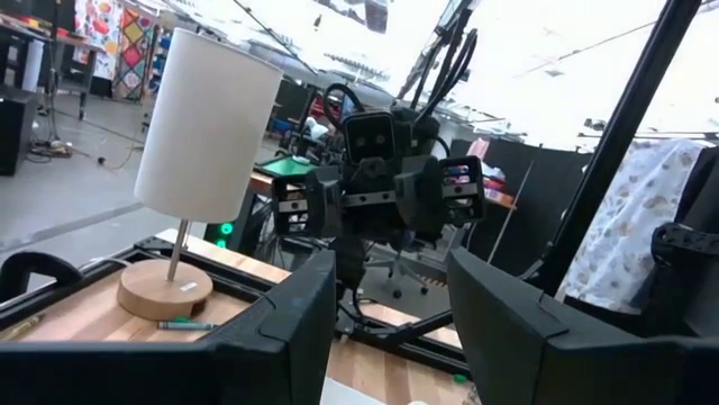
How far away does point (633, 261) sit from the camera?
6.631ft

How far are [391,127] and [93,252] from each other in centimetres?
246.1

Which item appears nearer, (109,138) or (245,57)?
(245,57)

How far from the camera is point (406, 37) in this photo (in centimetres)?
488.7

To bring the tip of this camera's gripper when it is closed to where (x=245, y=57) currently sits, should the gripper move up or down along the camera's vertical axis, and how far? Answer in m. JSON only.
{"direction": "up", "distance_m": 0.211}

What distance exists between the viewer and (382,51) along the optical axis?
495.9cm

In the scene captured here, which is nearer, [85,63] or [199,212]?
[199,212]

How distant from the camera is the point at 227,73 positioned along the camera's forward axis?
0.472 metres

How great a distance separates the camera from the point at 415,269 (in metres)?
3.642

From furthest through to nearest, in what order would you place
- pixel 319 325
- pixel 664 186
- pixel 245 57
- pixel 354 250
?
pixel 664 186, pixel 354 250, pixel 245 57, pixel 319 325

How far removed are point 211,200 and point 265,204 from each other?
1845 mm

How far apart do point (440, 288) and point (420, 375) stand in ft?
9.827

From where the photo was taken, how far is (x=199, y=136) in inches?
19.32

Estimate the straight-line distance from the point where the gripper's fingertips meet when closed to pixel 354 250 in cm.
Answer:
52.8

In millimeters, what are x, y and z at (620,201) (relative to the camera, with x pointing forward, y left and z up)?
(2192, -1575, 21)

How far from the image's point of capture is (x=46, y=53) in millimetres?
3508

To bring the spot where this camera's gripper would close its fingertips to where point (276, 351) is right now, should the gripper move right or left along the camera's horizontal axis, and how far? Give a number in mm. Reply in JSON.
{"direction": "left", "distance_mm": 23}

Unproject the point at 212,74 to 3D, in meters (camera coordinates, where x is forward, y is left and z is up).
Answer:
(0.467, 0.192, 0.168)

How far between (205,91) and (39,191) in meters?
3.022

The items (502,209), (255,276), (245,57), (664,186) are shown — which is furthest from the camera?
(502,209)

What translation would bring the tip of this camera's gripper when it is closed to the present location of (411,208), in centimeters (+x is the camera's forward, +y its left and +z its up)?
(16.6, -2.8, 1.7)

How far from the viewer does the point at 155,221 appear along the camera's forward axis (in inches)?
112.19

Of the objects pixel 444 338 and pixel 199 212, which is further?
pixel 444 338

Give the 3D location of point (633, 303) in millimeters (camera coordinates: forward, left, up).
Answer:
(1989, -1499, -539)

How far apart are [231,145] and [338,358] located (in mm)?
383

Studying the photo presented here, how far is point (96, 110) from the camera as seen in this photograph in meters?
5.264

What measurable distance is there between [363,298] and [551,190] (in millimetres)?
3374
